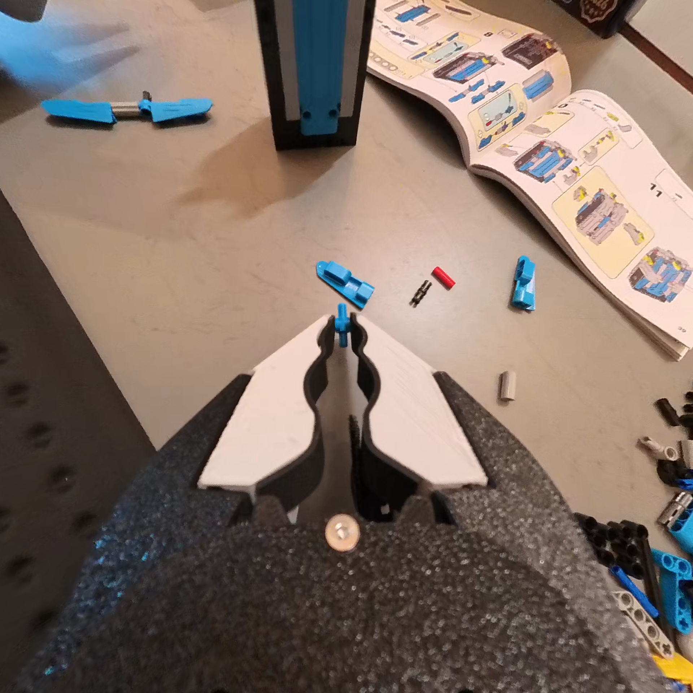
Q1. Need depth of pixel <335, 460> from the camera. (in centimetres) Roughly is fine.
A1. 15 centimetres

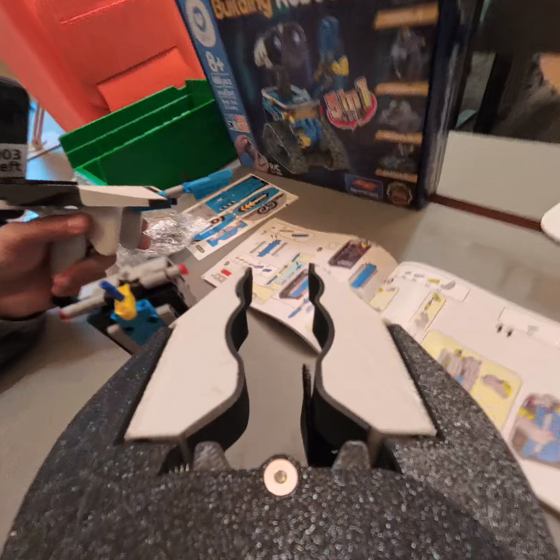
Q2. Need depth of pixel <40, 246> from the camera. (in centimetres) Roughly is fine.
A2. 26 centimetres

